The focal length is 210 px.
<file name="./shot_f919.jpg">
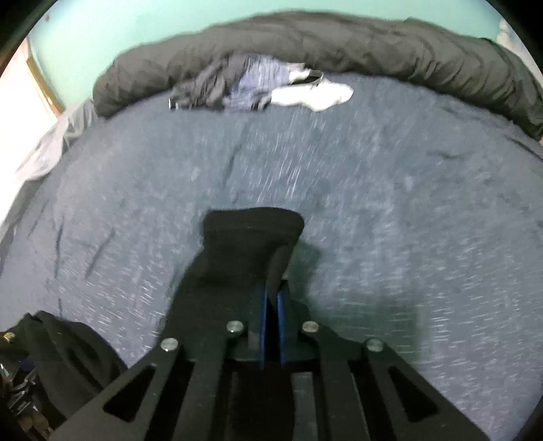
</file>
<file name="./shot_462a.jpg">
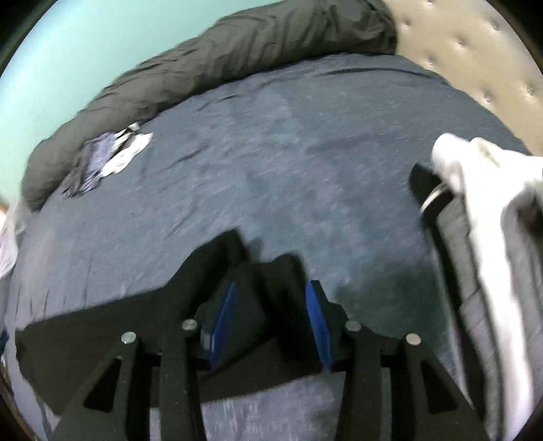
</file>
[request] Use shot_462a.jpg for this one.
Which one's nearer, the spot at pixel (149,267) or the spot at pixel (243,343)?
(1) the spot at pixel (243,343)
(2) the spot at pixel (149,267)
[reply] (1) the spot at pixel (243,343)
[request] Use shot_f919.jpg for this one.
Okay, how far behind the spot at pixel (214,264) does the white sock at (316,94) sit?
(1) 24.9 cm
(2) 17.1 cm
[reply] (2) 17.1 cm
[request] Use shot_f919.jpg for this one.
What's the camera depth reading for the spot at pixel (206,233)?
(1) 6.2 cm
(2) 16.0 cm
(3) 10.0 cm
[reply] (2) 16.0 cm
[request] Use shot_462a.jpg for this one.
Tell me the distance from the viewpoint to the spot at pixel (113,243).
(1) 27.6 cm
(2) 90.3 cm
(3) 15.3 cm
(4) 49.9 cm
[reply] (1) 27.6 cm
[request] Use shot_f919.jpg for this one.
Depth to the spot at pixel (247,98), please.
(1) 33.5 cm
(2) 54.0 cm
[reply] (1) 33.5 cm
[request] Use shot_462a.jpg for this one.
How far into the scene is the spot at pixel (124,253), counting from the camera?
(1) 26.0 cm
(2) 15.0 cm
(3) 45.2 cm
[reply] (1) 26.0 cm
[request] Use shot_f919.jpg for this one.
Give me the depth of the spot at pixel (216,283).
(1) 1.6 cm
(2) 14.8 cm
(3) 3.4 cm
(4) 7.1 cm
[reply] (2) 14.8 cm
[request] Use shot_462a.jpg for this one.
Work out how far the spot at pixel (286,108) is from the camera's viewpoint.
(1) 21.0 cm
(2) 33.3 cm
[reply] (2) 33.3 cm
